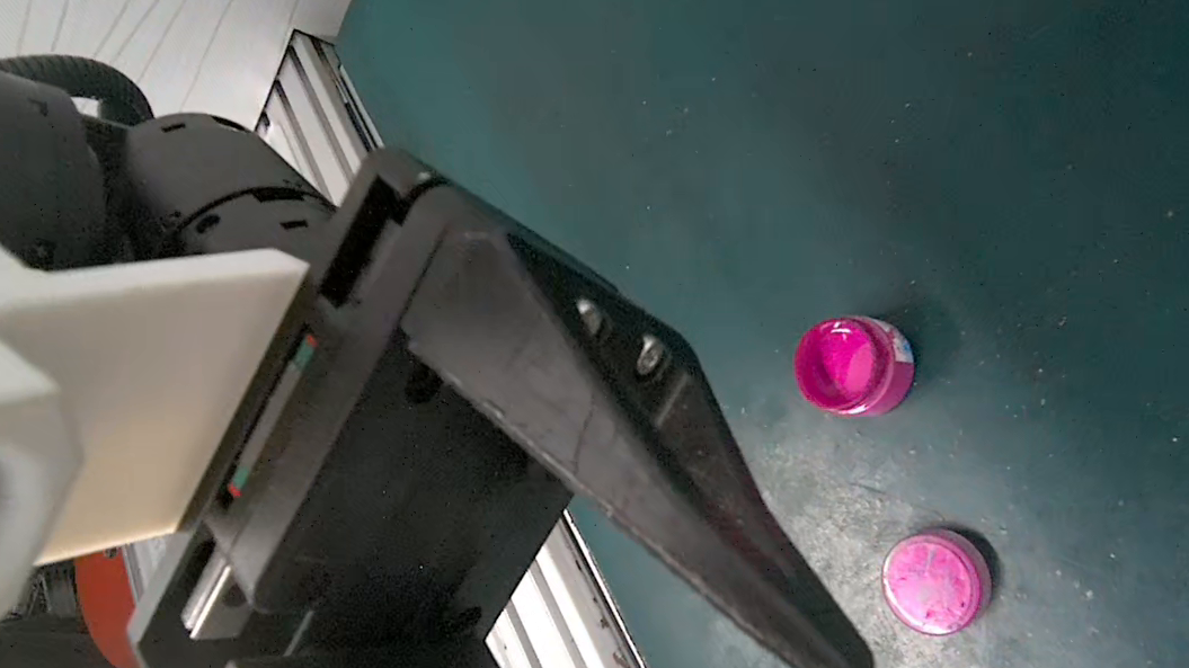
**Edge to edge, how wide is the pink lid at pixel (934,568)?
1) 34 mm
2) 58 mm
3) 99 mm**
1

